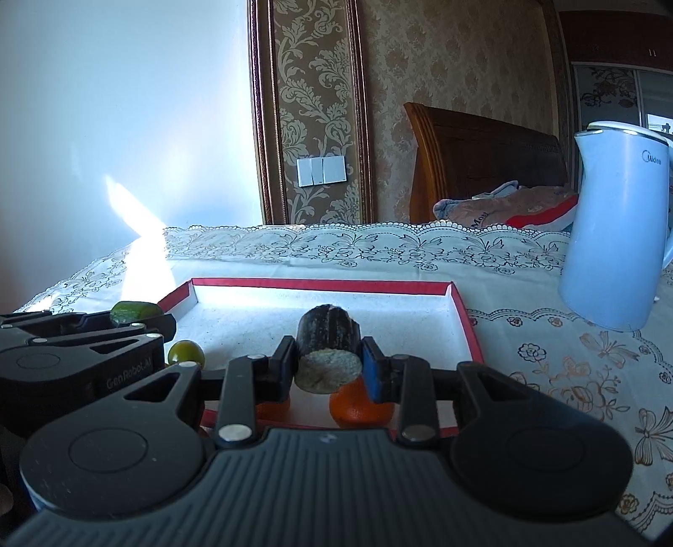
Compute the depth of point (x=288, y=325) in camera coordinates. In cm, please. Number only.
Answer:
32
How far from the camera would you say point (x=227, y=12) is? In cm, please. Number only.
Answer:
70
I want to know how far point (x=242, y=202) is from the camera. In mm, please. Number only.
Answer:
923
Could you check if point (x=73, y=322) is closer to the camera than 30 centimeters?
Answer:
yes
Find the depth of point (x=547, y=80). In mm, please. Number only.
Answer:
1711
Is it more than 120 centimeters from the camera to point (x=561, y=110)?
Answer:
yes
